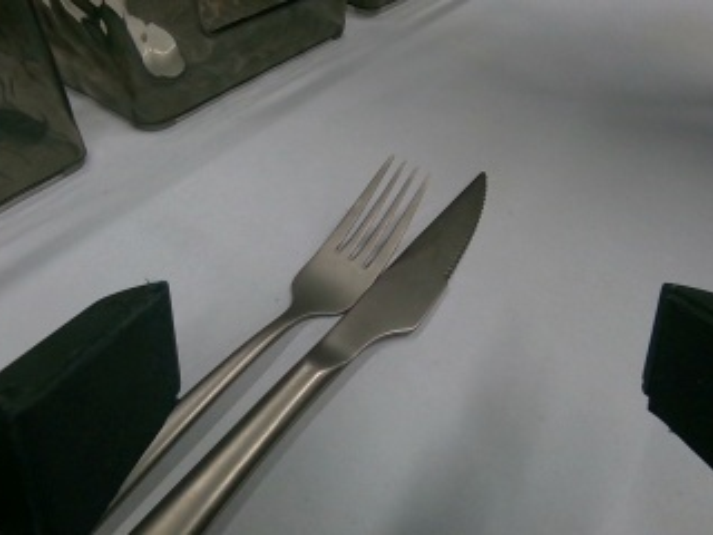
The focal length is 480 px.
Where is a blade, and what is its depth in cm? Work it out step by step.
Location: (388, 313)
Edges: (399, 259), (438, 295)
Apparent size = sqrt((438 - 399)^2 + (295 - 259)^2) = 53 px
Actual size: about 1.9 cm
Depth = focal length * actual size / apparent size = 480 * 1.9 / 53 = 17.2 cm
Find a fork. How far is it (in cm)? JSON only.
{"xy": [348, 261], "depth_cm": 17.2}
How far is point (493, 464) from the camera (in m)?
0.131
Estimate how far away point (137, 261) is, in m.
0.162
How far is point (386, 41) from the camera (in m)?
0.295
